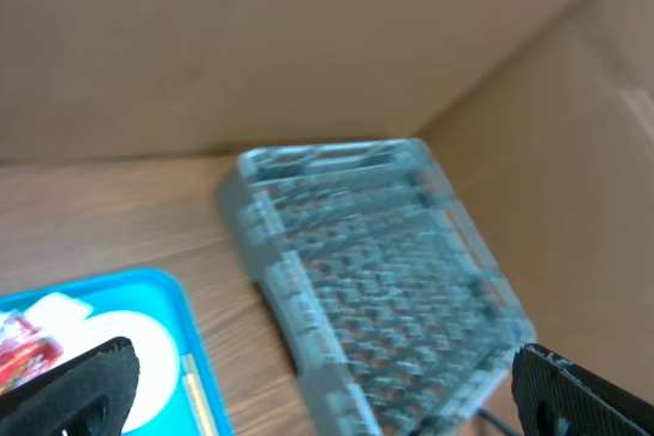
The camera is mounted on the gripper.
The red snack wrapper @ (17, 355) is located 16 inches from the end effector's fingertips.
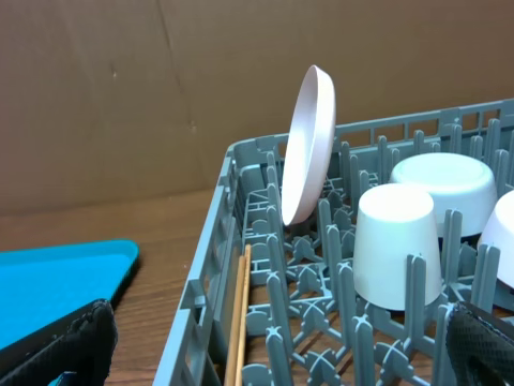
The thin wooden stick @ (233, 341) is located 8 inches from the end effector's fingertips.
